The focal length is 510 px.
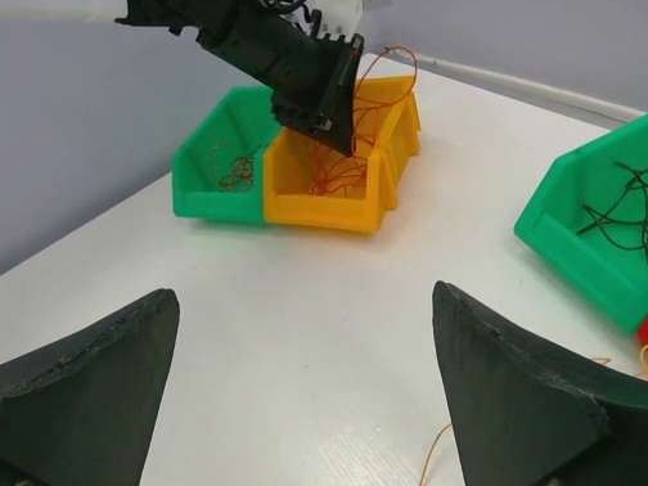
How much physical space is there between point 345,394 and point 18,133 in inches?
19.50

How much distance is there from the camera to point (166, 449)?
15.27 inches

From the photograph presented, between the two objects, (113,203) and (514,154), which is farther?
(113,203)

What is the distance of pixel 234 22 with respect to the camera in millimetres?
377

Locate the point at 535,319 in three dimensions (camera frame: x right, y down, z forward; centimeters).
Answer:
(15.7, 5.7, 37.8)

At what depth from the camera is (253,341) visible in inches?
17.33

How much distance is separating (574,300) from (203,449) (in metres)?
0.298

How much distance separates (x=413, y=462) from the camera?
13.02 inches

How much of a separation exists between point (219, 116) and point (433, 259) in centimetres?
32.3

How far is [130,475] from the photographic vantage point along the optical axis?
0.370 ft

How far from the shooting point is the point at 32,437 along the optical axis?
2.96 inches

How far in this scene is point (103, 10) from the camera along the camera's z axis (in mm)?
323

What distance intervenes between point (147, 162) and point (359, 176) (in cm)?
31.7

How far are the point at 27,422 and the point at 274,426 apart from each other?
322 millimetres

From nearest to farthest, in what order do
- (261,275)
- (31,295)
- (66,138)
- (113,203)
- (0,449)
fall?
(0,449) → (261,275) → (31,295) → (66,138) → (113,203)

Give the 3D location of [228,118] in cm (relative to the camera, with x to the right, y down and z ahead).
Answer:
(-11.9, -15.4, 62.6)

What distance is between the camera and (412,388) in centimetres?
36.7

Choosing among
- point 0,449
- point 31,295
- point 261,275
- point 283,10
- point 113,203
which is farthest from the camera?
point 113,203

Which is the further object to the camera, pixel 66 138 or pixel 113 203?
pixel 113 203

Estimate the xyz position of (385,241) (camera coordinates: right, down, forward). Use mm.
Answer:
(58, -2, 482)

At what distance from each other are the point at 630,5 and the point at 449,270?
0.995 ft

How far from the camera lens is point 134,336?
0.114 m

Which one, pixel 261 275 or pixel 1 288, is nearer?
pixel 261 275
